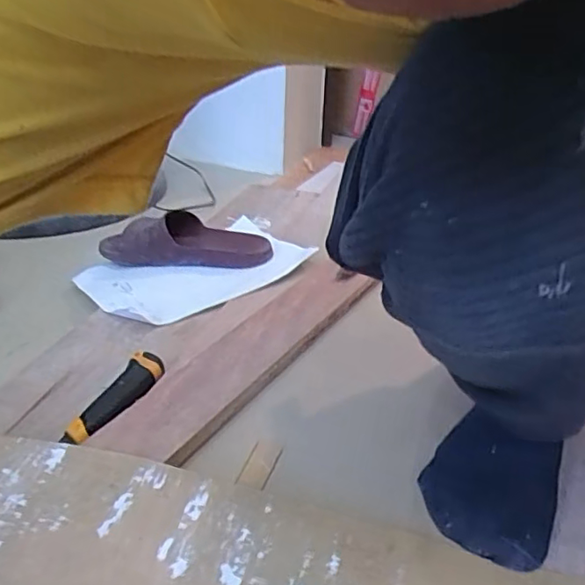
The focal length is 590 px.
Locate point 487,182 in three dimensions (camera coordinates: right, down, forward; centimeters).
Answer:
(6.3, -3.6, 19.2)

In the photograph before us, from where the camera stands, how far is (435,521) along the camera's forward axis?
1.474 feet

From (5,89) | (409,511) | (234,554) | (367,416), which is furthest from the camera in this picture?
(367,416)

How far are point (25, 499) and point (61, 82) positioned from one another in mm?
329

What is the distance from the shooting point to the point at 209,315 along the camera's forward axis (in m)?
0.714

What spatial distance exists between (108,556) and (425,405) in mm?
310

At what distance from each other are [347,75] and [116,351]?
42.65 inches

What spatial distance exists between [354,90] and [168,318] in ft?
3.311

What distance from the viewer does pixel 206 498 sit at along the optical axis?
44.4 cm

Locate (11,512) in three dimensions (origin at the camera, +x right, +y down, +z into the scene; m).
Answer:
(-0.201, 0.157, 0.425)

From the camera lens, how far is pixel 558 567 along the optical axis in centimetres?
42.7

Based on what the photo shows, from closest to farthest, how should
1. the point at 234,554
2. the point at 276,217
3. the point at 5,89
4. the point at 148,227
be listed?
the point at 5,89, the point at 234,554, the point at 148,227, the point at 276,217

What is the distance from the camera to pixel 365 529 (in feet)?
1.441

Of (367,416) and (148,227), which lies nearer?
(367,416)

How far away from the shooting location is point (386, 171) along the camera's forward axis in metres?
0.228

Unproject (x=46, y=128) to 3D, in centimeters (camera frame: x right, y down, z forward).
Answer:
(-10.0, -6.7, 24.3)

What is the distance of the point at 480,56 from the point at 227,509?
0.358m

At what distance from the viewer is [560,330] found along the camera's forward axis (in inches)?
8.46

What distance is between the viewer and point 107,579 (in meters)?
0.384

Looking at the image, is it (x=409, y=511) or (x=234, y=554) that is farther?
(x=409, y=511)

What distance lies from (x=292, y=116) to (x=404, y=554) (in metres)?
1.006

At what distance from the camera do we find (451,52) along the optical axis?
0.205 m

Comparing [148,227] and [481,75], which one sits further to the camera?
[148,227]
